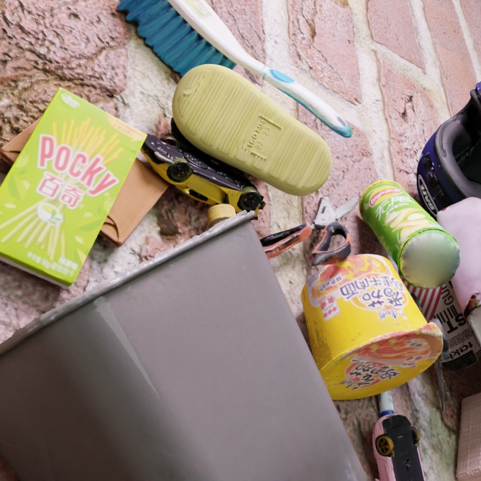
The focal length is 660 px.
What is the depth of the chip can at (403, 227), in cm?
80.7
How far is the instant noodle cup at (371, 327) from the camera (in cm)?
70.0
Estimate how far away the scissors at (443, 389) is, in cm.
76.0
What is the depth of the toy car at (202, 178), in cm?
70.2
